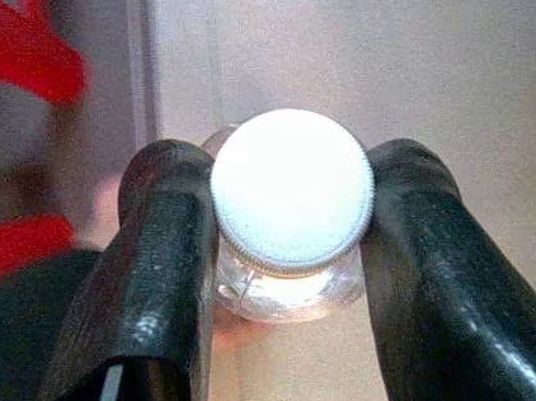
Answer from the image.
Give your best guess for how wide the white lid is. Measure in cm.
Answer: 2.7 centimetres
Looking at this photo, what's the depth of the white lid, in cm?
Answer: 8.6 centimetres
